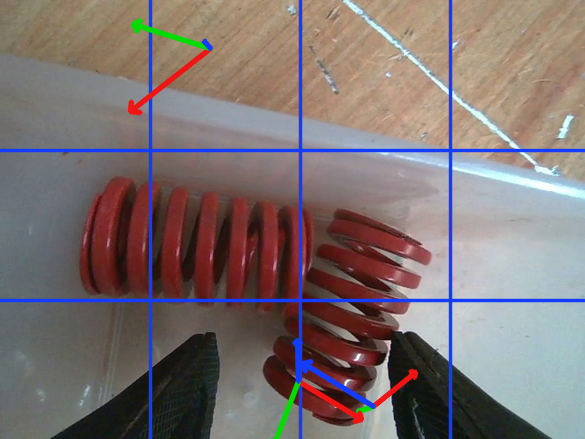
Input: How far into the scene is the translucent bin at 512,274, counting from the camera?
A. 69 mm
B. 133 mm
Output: B.
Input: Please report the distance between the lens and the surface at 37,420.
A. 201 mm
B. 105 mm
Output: B.
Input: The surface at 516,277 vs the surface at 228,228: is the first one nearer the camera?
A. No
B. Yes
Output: A.
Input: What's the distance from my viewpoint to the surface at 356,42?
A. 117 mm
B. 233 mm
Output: A.
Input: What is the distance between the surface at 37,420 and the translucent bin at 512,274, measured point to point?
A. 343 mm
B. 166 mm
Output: B.
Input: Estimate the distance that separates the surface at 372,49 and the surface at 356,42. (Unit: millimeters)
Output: 6 mm.
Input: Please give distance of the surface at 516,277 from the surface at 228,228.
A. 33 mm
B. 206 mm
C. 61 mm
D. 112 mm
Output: D.
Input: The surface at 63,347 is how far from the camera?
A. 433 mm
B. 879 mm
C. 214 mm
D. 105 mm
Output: D.
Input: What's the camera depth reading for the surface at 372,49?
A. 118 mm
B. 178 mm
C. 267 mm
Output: A.
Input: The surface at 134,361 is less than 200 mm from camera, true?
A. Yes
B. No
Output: A.
